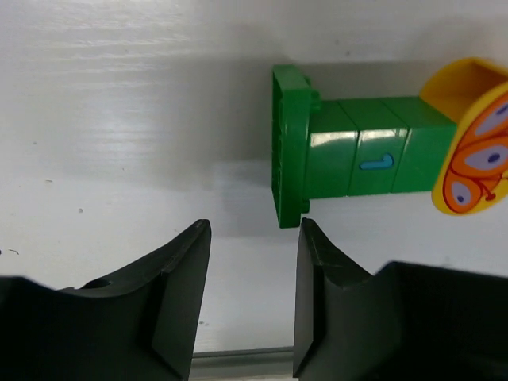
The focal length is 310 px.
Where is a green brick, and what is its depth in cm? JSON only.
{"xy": [431, 130], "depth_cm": 11.6}
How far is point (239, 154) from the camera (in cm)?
15.2
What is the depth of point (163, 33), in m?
0.12
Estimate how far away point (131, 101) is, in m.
0.13
